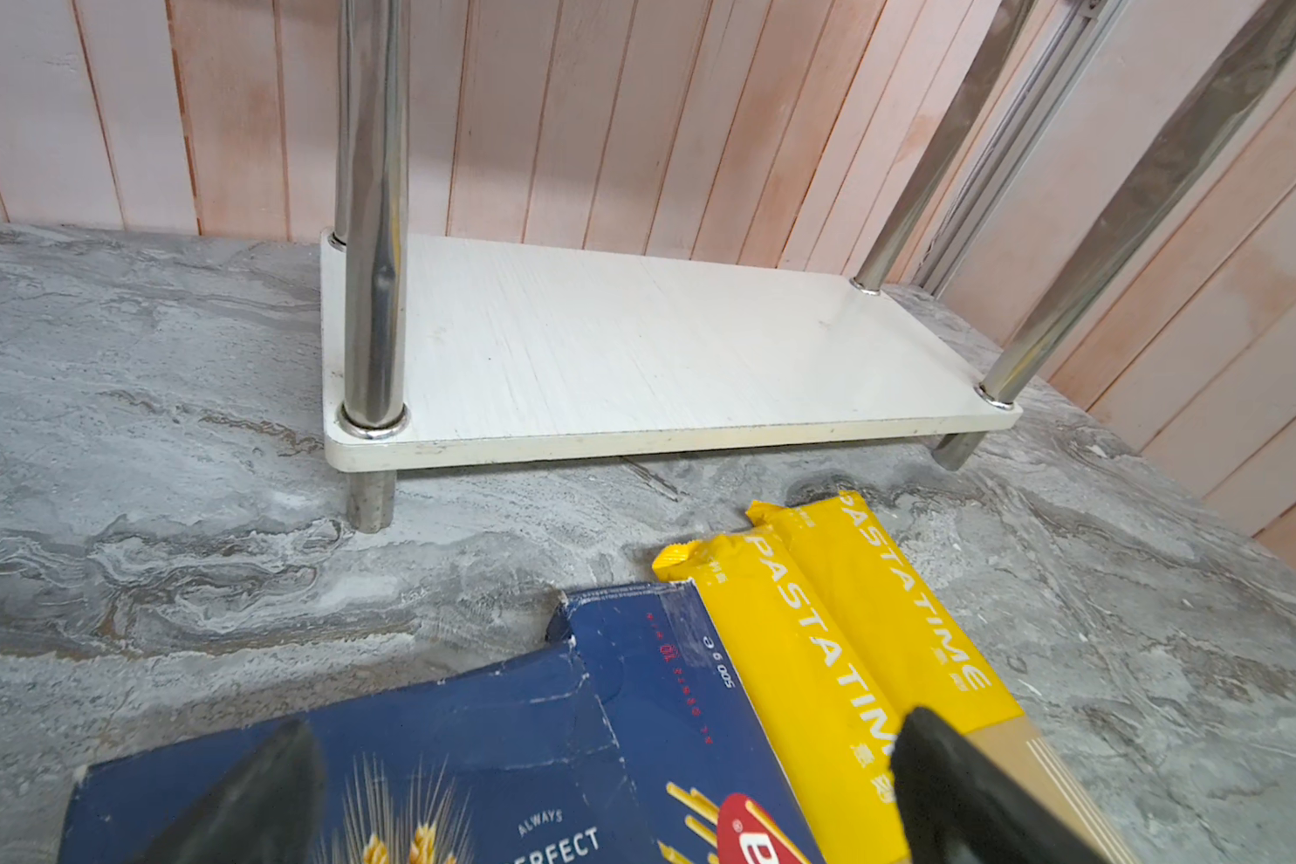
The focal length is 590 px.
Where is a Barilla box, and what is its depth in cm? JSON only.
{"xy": [444, 799], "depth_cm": 15.6}
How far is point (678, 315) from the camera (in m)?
0.403
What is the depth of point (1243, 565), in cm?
48.5
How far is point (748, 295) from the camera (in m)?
0.456
